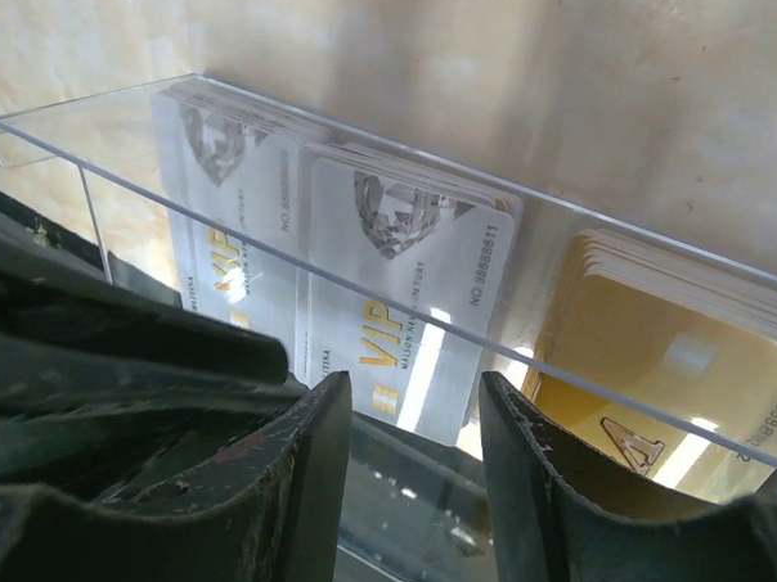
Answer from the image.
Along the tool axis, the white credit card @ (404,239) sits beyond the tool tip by 2.7 cm.
